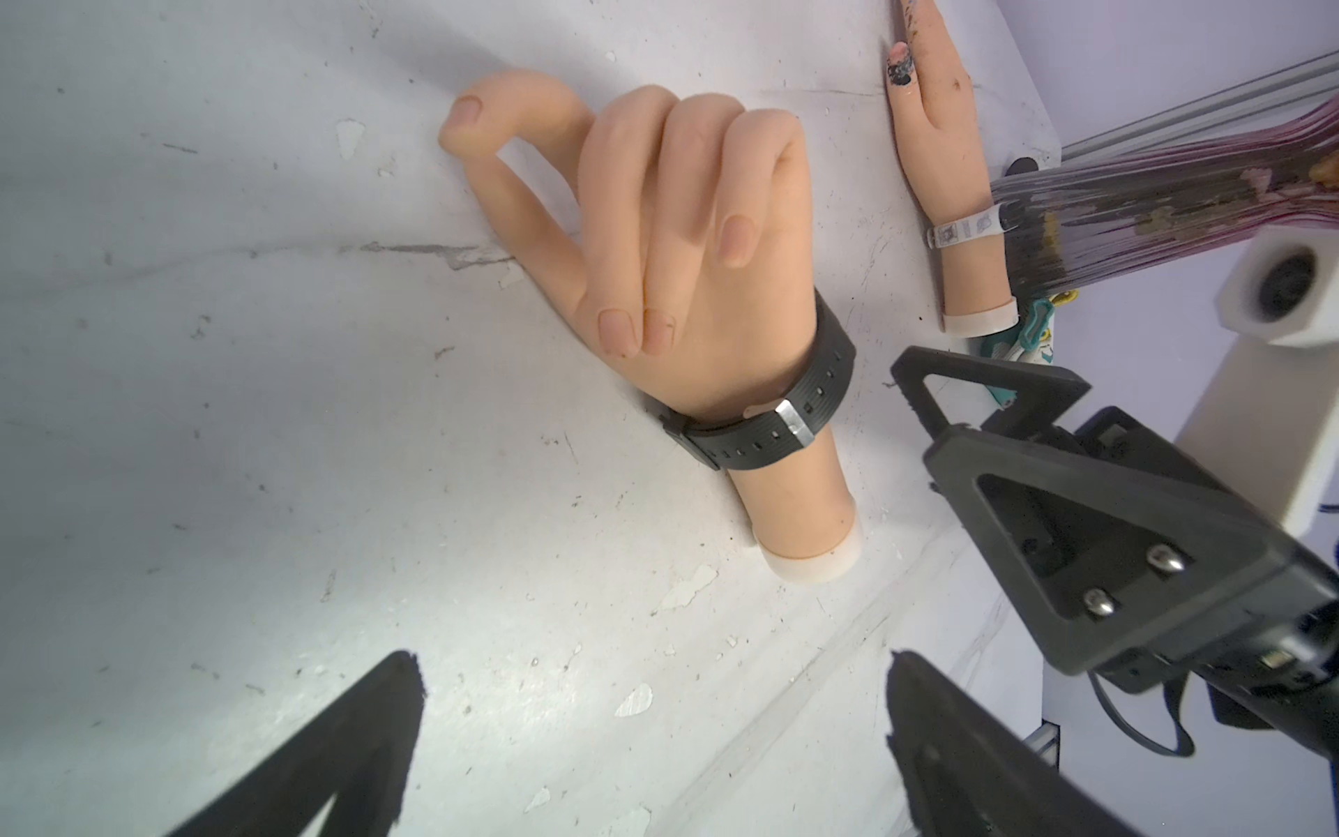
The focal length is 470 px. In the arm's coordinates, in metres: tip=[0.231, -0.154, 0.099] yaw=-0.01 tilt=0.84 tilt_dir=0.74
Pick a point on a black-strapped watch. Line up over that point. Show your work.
Black-strapped watch: pixel (750, 443)
Going straight down, the gripper lands at: (503, 583)
Offset right in the image ≈ 0.075 m
Offset up in the image ≈ 0.045 m
Image right, in the arm's axes = (cos(yaw), sin(yaw)) = (cos(-0.01), sin(-0.01)) = (1.000, -0.010)
Image up, in the arm's axes = (-sin(yaw), cos(yaw)) = (0.010, 1.000)
Move = offset right · image right + offset up · image up = 0.075 · (1.000, -0.010) + 0.045 · (0.010, 1.000) = (0.075, 0.044) m
Goal = tip + move = (0.231, -0.154) + (0.075, 0.044) = (0.306, -0.110) m
Distance to move = √(0.075² + 0.044²) = 0.087 m
Already lined up (within 0.02 m)? 0.087 ≥ 0.02, so no
